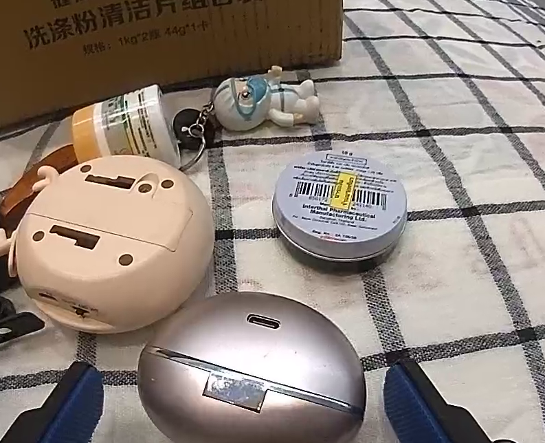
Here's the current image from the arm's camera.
Give me the difference in range between pixel 362,338 and pixel 74,415, the first being farther. Don't use digits.

five centimetres

Give me the difference in range between pixel 4,112 and the glossy metallic egg-shaped case at pixel 253,391, the first being farther. Don't use digits.

twelve centimetres

Give me the difference in range between pixel 188,287 and pixel 323,400, the first being farther. Don't use digits.

three centimetres

